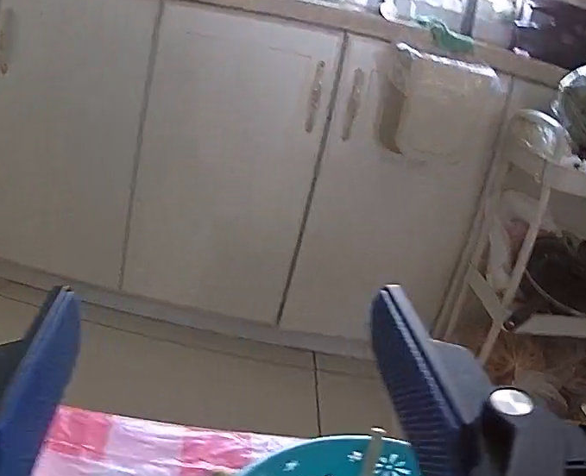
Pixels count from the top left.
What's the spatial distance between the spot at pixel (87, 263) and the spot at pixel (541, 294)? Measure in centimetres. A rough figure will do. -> roughly 99 centimeters
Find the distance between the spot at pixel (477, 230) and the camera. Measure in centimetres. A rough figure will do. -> roughly 112 centimeters
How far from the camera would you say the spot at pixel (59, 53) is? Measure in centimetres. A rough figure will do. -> roughly 97 centimeters
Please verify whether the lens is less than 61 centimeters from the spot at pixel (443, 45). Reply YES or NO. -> NO
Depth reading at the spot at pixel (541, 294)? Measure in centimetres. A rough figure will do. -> roughly 97 centimeters
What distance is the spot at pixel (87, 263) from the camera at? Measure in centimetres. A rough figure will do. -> roughly 117 centimeters
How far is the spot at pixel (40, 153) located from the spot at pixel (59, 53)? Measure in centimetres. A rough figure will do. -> roughly 23 centimeters
